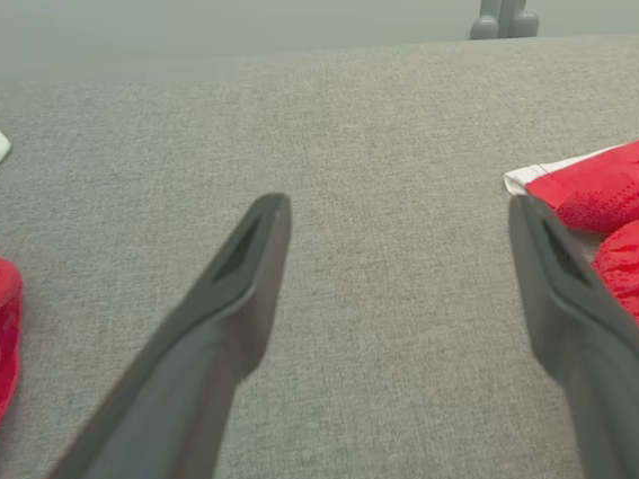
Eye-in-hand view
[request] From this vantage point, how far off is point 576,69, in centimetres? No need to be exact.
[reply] 33 centimetres
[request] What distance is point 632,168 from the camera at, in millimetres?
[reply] 215 millimetres
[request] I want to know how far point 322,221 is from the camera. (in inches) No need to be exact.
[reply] 10 inches
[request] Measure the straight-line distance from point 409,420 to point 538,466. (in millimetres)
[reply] 43 millimetres
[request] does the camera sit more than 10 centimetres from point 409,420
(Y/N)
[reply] Y
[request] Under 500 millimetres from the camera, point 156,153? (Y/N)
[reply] Y
